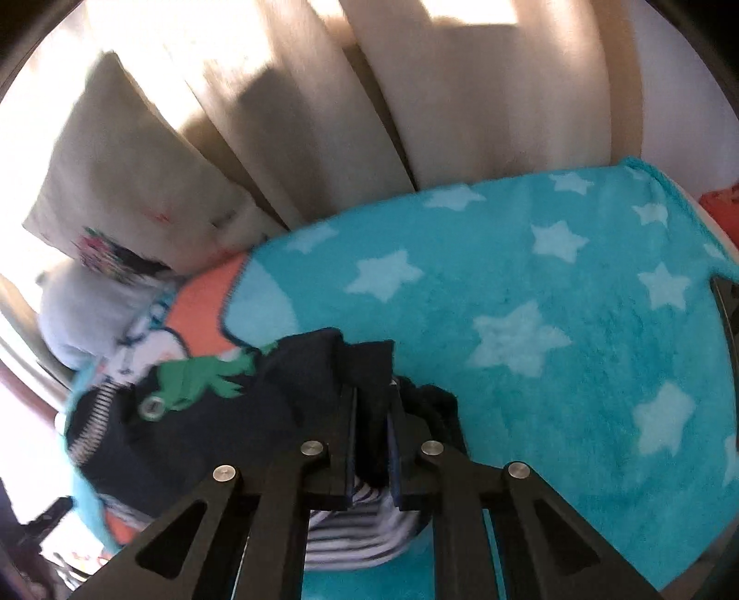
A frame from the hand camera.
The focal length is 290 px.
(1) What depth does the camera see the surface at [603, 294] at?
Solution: About 5.9 inches.
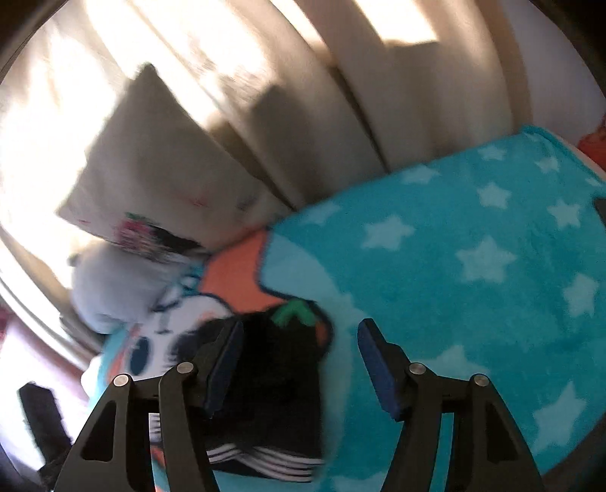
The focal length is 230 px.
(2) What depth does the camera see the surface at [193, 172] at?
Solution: About 10.3 inches.
